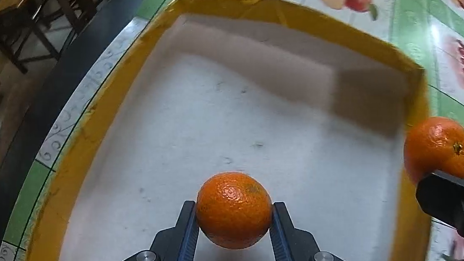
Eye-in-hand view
* **foreground pick, the orange seen at 234,209 vs the white tray seen at 278,13:** the orange
* **gripper opening for the orange seen at 234,209:** 0.033 m
* **range the orange seen at 234,209 to the white tray seen at 278,13:** 0.126 m
